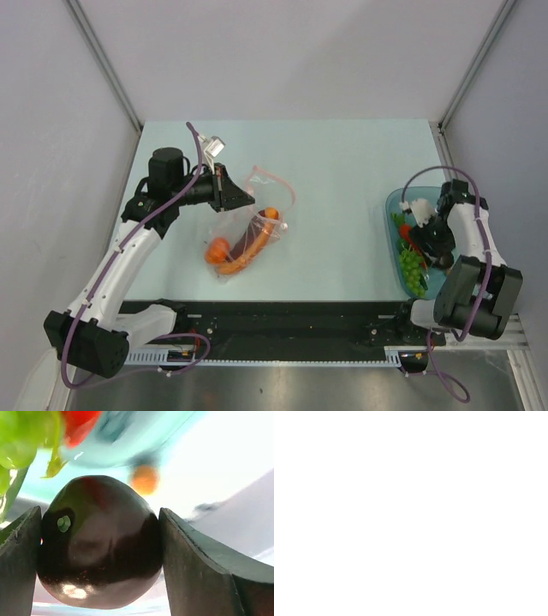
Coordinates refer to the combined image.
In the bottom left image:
How wide do my fingers need to spread to hold the dark ball @ (100, 554)? Answer: That'd be about 0.058 m.
Along the viewing direction, how far away is the dark ball @ (100, 554)? Answer: Depth: 0.124 m.
